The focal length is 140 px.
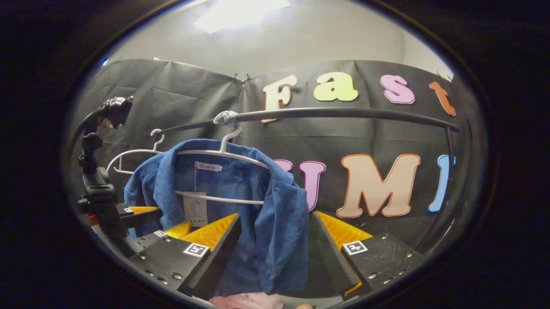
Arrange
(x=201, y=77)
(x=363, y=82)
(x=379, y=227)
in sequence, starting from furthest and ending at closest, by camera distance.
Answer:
(x=201, y=77)
(x=363, y=82)
(x=379, y=227)

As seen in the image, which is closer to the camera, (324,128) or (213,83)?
(324,128)

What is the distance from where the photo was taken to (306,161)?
23.75 inches

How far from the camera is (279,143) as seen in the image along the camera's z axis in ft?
2.297

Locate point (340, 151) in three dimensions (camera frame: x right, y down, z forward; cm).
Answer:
(27.0, -3.0, 51.9)

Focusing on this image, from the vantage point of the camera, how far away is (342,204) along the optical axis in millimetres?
483

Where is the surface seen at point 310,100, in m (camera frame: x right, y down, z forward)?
(0.190, -0.355, 0.664)

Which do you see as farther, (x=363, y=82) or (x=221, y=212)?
(x=363, y=82)

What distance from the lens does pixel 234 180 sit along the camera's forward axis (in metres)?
0.246

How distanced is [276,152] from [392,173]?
568 mm

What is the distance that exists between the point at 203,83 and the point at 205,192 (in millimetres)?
935

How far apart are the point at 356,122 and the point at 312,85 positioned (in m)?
0.384

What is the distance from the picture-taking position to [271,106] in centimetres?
79.4

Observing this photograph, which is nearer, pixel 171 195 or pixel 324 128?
pixel 171 195

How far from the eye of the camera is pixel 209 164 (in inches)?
9.20

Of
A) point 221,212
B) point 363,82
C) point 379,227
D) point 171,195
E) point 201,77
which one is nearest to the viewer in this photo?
point 171,195

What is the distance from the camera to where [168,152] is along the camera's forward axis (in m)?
0.186

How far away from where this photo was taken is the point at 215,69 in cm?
85.6

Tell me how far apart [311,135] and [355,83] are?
0.455 metres

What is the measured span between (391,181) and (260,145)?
2.266 feet

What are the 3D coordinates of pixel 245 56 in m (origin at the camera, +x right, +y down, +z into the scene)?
(-0.283, -1.054, 0.885)

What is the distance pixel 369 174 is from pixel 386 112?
37.0 cm

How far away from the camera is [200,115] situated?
2.340ft
